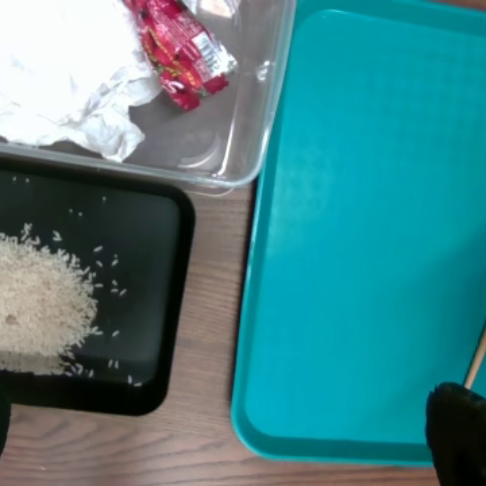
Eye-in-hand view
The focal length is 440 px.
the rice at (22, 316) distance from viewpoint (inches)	15
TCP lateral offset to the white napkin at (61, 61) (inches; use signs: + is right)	-5
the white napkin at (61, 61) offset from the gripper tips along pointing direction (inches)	11
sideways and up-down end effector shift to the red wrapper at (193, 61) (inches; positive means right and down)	[-1, -2]
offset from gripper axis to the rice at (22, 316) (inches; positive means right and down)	[-7, 6]
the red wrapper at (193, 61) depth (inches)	13
